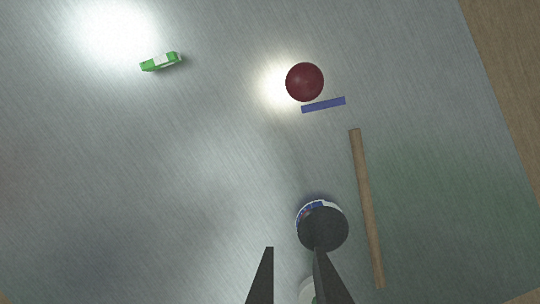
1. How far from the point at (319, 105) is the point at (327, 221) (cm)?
18.7
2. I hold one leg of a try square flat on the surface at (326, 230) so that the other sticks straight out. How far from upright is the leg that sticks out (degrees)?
0
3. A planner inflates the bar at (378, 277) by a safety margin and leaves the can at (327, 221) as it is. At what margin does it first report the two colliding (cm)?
3.3
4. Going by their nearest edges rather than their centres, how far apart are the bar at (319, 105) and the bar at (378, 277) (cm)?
4.3
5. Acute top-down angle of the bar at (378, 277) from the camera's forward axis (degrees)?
16
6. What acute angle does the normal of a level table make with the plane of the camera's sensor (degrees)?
77
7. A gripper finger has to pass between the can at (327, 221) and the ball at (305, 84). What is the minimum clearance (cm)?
16.7
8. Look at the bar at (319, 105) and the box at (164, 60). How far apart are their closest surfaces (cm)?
19.6
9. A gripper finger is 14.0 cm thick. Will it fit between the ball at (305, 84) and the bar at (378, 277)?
No.
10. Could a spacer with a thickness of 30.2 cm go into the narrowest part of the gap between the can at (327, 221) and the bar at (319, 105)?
No.
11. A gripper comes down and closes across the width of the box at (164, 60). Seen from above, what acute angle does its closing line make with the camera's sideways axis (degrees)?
69
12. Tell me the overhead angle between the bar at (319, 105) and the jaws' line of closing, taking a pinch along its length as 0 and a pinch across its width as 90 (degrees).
12
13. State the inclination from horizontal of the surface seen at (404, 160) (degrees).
0
